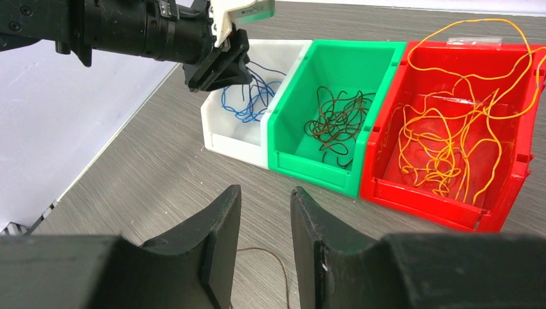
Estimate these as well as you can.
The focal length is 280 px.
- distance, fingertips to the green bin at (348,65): 11.4 in.
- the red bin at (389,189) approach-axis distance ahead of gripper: 2.8 in.
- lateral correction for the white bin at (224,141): Left: 2.4 in.
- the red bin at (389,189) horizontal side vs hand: Right.
